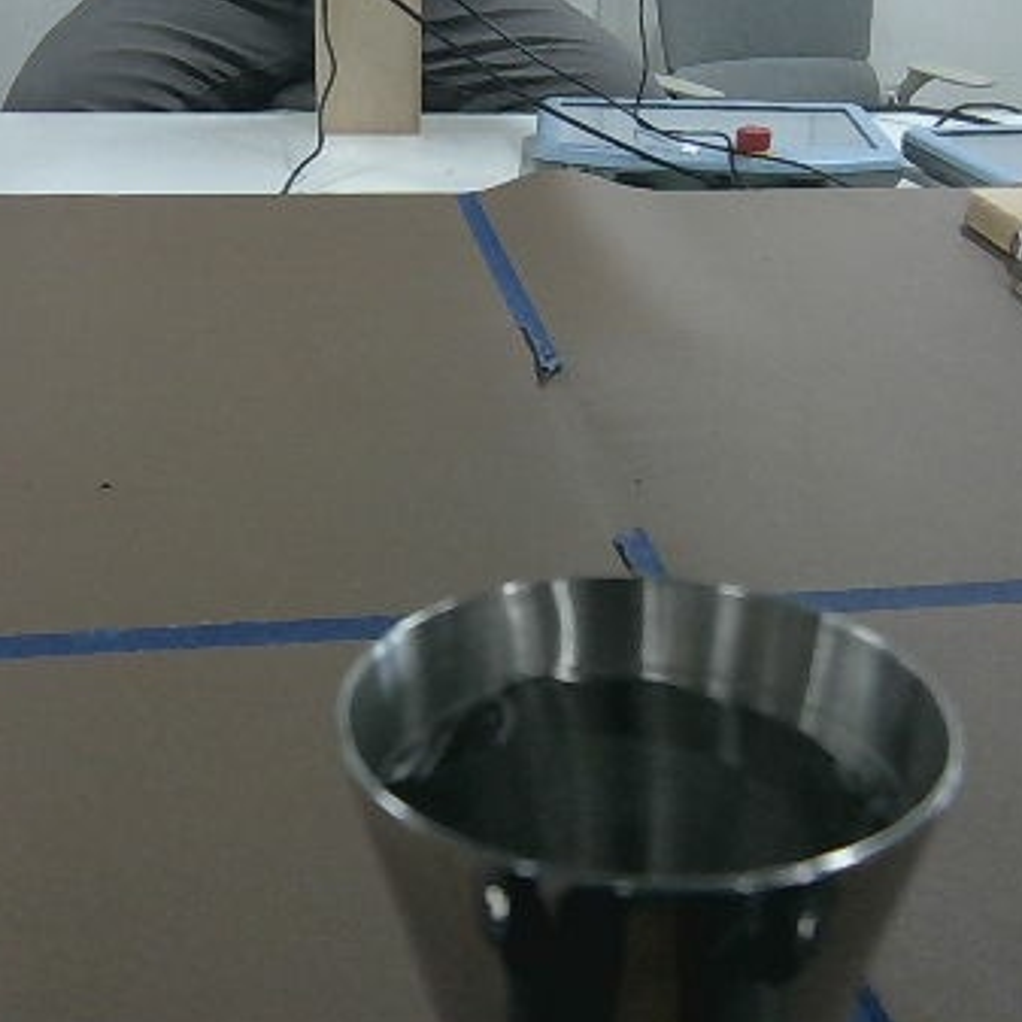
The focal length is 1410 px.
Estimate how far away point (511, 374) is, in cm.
49.6
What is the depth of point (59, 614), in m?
0.344
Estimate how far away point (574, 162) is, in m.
1.126
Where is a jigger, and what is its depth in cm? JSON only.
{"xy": [577, 884], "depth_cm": 14.8}
